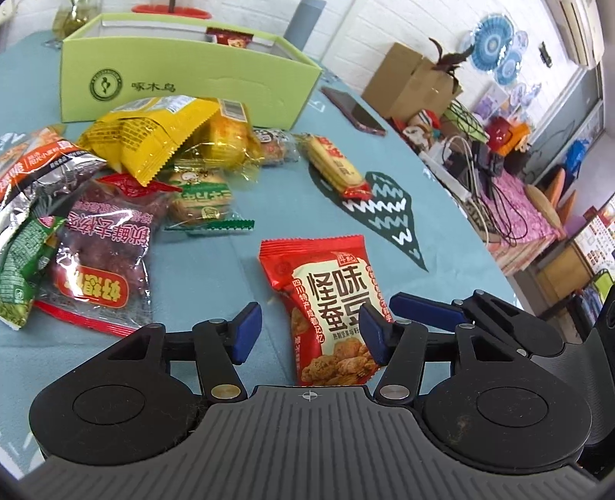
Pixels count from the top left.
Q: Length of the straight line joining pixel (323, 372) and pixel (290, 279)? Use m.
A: 0.06
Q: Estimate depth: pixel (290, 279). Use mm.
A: 170
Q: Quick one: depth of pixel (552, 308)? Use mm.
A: 1722
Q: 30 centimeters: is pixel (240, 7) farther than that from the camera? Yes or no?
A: Yes
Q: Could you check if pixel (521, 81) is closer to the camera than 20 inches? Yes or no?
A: No
